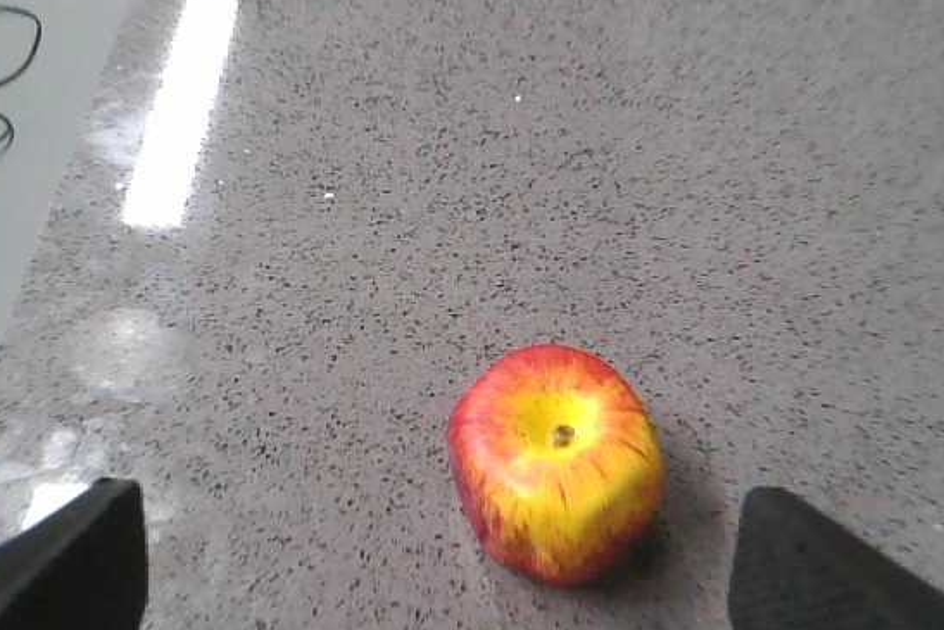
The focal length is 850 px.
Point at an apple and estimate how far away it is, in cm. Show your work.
Location: (554, 449)
Opposite edges: (474, 383), (631, 541)
Size in pixels = √((631 - 474)² + (541 - 383)²) = 223 px
Physical size ≈ 7.2 cm
Depth = focal length × physical size / size in pixels = 850 × 7.2 / 223 = 27.4 cm
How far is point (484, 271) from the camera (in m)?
0.38
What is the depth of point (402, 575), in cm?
30.8
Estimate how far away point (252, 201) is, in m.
0.40
